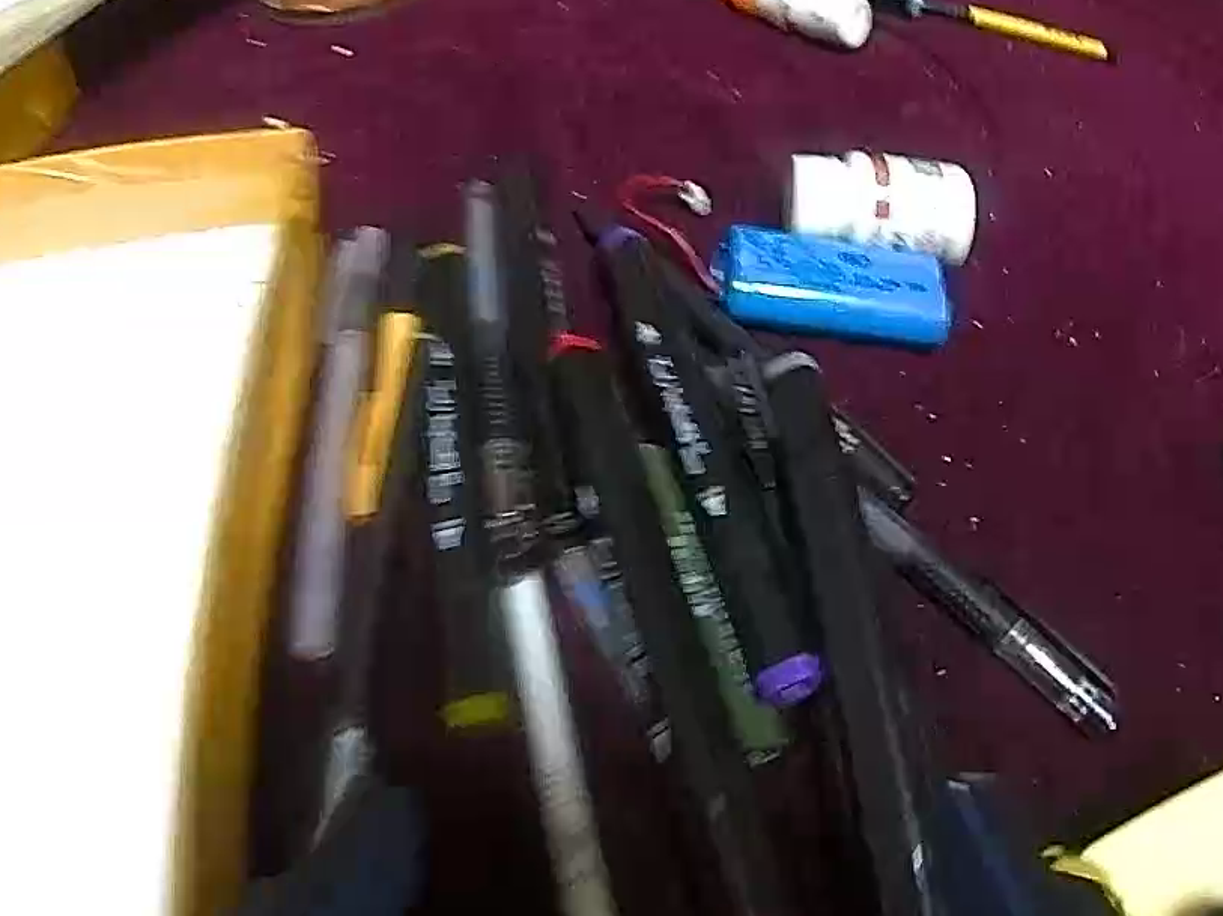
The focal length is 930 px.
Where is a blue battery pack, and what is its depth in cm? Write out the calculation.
Position in the image: (781, 282)
Edge pixels: (715, 270), (950, 308)
Apparent span = √((950 - 715)² + (308 - 270)²) = 238 px
Actual span ≈ 6.8 cm
Depth = focal length × actual span / apparent span = 930 × 6.8 / 238 = 26.6 cm
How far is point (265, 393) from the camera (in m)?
0.189
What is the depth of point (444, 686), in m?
0.179
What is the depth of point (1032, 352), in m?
0.271
